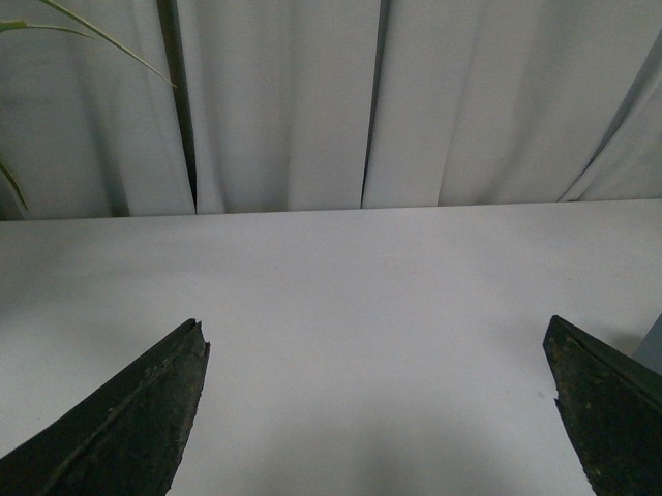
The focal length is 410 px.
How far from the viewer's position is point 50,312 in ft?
1.24

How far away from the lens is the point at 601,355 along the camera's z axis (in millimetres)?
81

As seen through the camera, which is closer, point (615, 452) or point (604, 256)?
point (615, 452)

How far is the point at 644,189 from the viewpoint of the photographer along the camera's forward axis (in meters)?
0.60

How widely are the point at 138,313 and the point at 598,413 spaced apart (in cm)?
38.2

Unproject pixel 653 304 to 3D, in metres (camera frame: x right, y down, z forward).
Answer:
(0.335, 0.052, 0.424)

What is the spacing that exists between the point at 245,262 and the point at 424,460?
0.889 feet

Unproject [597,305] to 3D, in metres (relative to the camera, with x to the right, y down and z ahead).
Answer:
(0.273, 0.053, 0.419)

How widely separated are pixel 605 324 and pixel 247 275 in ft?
1.18

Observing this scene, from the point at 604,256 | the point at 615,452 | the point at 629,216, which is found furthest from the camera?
the point at 629,216

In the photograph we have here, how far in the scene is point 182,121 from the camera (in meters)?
0.46

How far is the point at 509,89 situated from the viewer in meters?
0.47

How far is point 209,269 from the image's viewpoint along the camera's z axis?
0.45 meters

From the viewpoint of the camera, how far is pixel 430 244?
49.9 cm

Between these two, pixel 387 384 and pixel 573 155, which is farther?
pixel 573 155

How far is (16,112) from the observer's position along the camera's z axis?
0.42 m

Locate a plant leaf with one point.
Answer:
[96, 31]

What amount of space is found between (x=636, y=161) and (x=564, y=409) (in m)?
0.62
